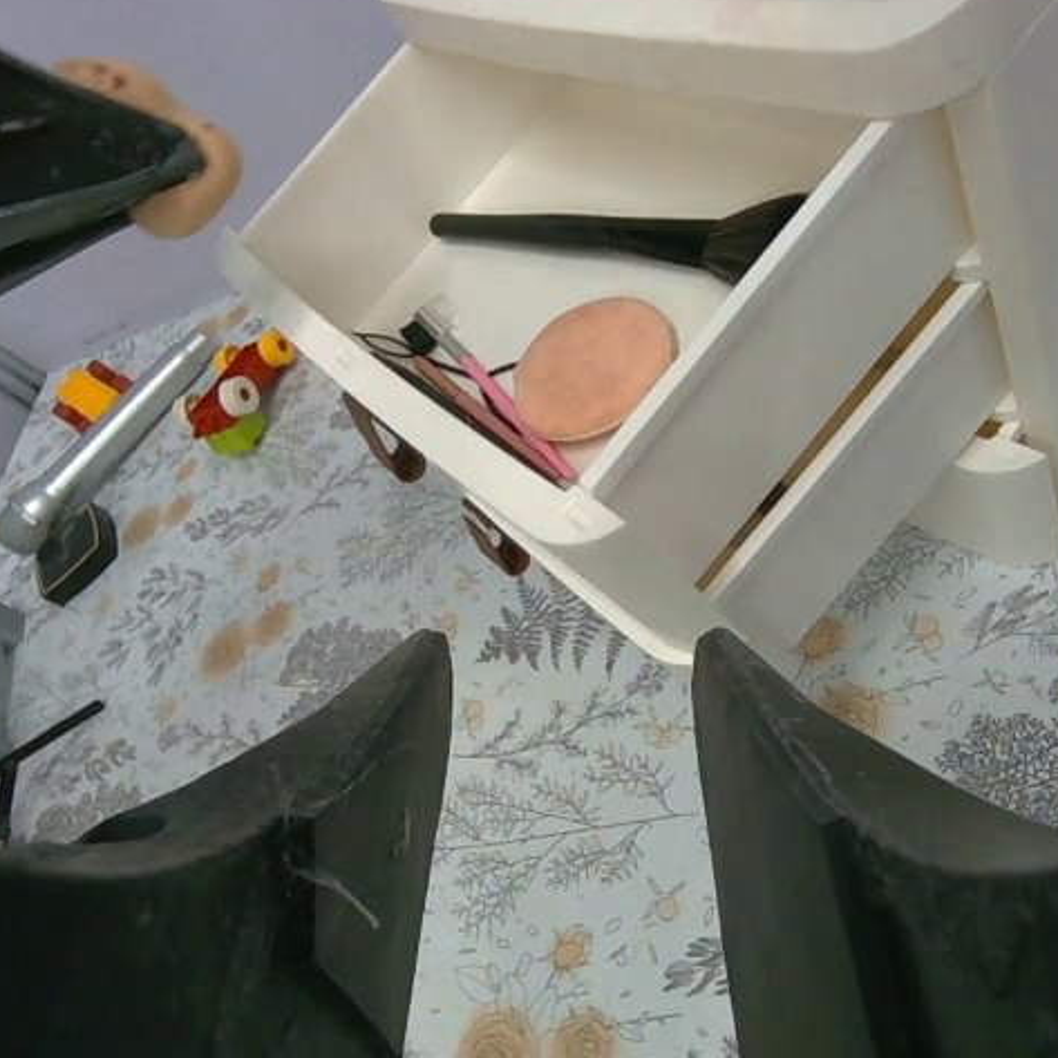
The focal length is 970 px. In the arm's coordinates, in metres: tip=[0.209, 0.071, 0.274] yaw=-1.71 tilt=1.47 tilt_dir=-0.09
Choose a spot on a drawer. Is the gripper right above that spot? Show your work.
Drawer: pixel (470, 135)
Spot straight below the gripper: (934, 944)
Gap right in the image ≈ -0.099 m
Gap up in the image ≈ 0.314 m
Image right, in the arm's axes = (cos(yaw), sin(yaw)) = (cos(-1.71), sin(-1.71)) = (-0.139, -0.990)
Image up, in the arm's axes = (-sin(yaw), cos(yaw)) = (0.990, -0.139)
Move = gap right × image right + gap up × image up = -0.099 × (-0.139, -0.990) + 0.314 × (0.990, -0.139) = (0.325, 0.054) m
New position = tip + move = (0.209, 0.071) + (0.325, 0.054) = (0.534, 0.125) m
Distance to move = √(0.325² + 0.054²) = 0.329 m
Lined up (within 0.02 m)? 0.329 ≥ 0.02, so no
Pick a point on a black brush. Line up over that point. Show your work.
Black brush: pixel (714, 247)
Spot straight below the gripper: (934, 944)
Gap right in the image ≈ 0.003 m
Gap up in the image ≈ 0.190 m
Image right, in the arm's axes = (cos(yaw), sin(yaw)) = (cos(-1.71), sin(-1.71)) = (-0.139, -0.990)
Image up, in the arm's axes = (-sin(yaw), cos(yaw)) = (0.990, -0.139)
Move = gap right × image right + gap up × image up = 0.003 × (-0.139, -0.990) + 0.190 × (0.990, -0.139) = (0.188, -0.029) m
New position = tip + move = (0.209, 0.071) + (0.188, -0.029) = (0.397, 0.042) m
Distance to move = √(0.188² + (-0.029)²) = 0.190 m
Lined up to begin with (within 0.02 m)? 0.190 ≥ 0.02, so no
